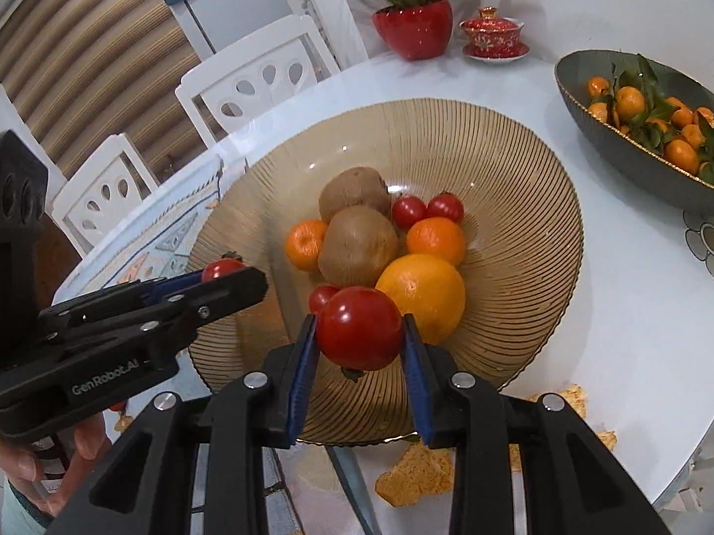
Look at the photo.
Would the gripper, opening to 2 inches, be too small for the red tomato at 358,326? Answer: no
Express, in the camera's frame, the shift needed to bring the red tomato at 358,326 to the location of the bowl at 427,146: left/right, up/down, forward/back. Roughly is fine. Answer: 2 inches to the right, 5 inches up, 6 inches forward
